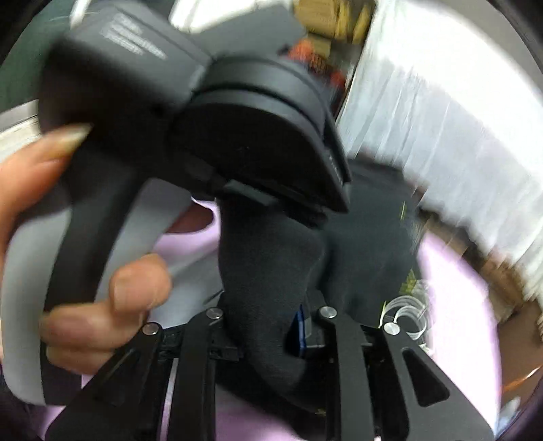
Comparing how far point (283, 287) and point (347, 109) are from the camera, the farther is point (347, 109).
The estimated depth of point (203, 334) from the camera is 6.8 cm.
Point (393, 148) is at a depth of 82.7 cm.
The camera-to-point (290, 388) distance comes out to 6.9 cm.
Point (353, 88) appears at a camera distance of 80.6 cm.
